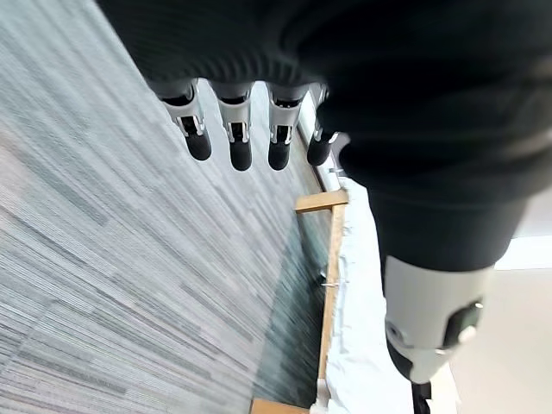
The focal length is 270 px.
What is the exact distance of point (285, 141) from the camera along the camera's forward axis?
0.592ft

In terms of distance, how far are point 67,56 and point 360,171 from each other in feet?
2.675

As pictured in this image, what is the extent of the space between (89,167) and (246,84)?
664 millimetres

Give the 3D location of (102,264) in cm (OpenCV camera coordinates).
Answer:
(-41.8, 9.7, 63.0)

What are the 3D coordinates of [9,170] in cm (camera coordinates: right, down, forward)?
(-50.7, -9.7, 50.1)

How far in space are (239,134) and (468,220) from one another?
0.135m

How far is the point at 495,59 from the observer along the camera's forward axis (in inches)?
1.82

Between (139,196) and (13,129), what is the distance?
0.275 m

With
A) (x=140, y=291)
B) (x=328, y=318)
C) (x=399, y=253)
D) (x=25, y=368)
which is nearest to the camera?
(x=399, y=253)

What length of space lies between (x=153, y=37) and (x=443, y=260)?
4.03 inches

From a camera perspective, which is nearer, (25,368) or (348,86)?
(348,86)

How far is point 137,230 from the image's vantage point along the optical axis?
2.343 feet

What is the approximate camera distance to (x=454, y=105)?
0.051 metres

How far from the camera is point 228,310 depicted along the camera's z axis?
982 millimetres

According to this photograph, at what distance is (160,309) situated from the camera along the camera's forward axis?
749 millimetres

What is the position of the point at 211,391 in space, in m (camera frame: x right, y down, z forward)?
(-0.226, 0.543, 0.871)

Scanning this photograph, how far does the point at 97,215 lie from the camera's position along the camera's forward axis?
2.078ft

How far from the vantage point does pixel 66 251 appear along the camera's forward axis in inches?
22.48

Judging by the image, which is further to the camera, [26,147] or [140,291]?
[140,291]

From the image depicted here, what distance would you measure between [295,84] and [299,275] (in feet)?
4.913

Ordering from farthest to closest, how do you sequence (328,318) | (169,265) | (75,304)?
(328,318) > (169,265) > (75,304)

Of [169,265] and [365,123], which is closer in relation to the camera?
[365,123]

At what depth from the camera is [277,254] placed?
1343 mm
